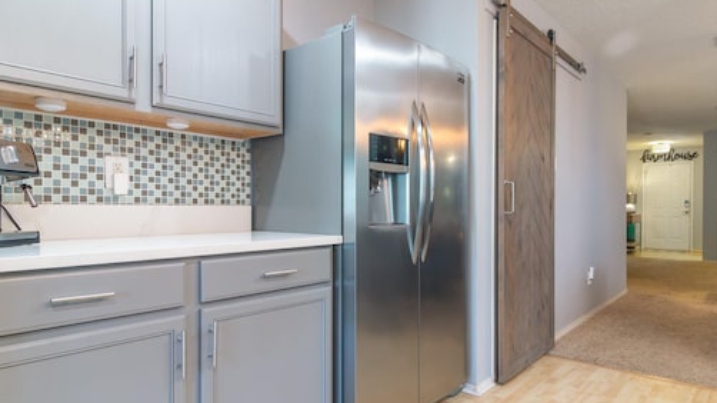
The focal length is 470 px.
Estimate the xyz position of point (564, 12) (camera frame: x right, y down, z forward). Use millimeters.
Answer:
(1544, -1410, 3458)

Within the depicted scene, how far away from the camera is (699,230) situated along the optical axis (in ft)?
33.4

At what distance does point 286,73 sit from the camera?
2.20m

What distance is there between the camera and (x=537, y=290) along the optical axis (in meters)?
3.16

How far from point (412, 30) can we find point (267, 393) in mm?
2212

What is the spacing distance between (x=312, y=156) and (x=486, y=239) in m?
1.21

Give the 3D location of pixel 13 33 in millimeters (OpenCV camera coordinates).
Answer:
(-1014, -493, 1431)

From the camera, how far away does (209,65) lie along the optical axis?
6.18ft

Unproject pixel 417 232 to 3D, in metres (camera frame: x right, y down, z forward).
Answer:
(0.28, 0.15, 2.18)

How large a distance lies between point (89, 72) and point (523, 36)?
8.10 ft

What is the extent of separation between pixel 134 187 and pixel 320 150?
788 millimetres

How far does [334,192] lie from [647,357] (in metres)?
2.63

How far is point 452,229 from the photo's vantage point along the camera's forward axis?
242cm

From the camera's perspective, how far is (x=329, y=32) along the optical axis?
2058mm

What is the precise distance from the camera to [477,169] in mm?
2635

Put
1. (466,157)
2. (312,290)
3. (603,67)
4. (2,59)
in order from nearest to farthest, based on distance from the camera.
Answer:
1. (2,59)
2. (312,290)
3. (466,157)
4. (603,67)

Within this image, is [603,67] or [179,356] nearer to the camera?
[179,356]

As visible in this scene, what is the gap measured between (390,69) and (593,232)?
335cm

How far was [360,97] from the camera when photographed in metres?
1.94

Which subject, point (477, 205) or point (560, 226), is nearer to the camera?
point (477, 205)

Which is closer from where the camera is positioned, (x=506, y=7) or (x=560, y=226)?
(x=506, y=7)

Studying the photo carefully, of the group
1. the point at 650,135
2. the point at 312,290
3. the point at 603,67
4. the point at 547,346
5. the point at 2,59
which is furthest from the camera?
the point at 650,135

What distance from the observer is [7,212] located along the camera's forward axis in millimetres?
1619
